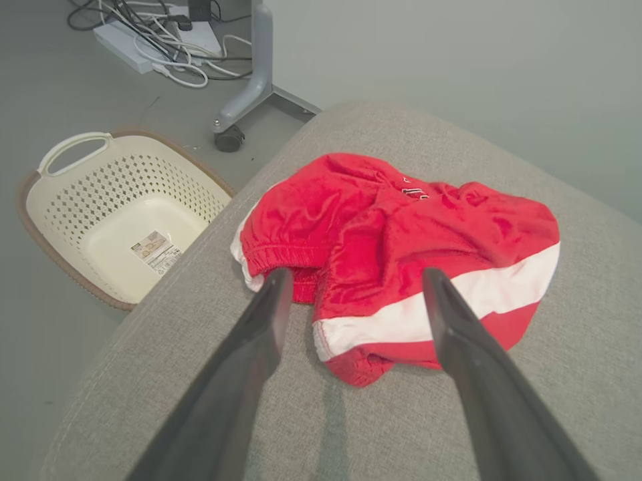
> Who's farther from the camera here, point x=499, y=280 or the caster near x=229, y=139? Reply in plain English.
Between point x=499, y=280 and the caster near x=229, y=139, the object deeper in the scene is the caster near x=229, y=139.
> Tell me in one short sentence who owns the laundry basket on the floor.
The photo can't show who owns the basket.
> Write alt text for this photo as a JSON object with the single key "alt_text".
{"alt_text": "A gripper's two dark fingers reach toward a crumpled red and white garment on a grey surface, with a cream basket and tangled cables on the floor beyond."}
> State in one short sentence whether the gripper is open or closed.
The gripper is open, with a clear gap between its two fingers.
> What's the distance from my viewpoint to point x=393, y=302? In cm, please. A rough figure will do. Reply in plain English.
As far as I can tell, point x=393, y=302 is 21 cm from the camera.
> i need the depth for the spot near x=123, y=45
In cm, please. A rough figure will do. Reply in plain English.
From the lens, the spot near x=123, y=45 is about 95 cm away.
